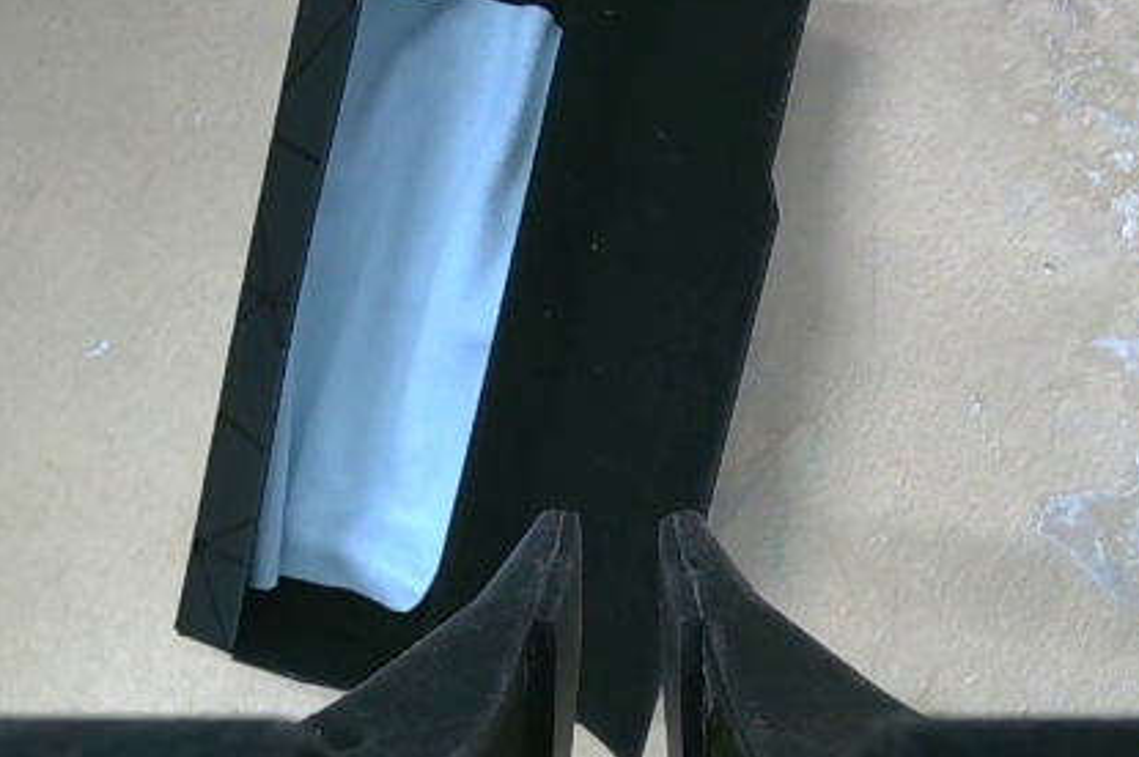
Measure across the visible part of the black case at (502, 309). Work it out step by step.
Physical span: about 10.1 cm
Edges: (252, 256), (743, 360)
Span in pixels = sqrt((743 - 252)^2 + (360 - 256)^2) = 502 px
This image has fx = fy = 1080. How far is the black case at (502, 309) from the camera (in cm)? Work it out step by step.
Distance from the camera = focal length * physical span / span in pixels = 1080 * 10.1 / 502 = 21.7 cm
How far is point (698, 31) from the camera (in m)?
0.224
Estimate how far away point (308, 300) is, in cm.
24.1
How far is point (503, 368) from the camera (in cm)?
22.9
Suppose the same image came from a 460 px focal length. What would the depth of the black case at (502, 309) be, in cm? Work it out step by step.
Distance from the camera = focal length * physical span / span in pixels = 460 * 10.1 / 502 = 9.3 cm
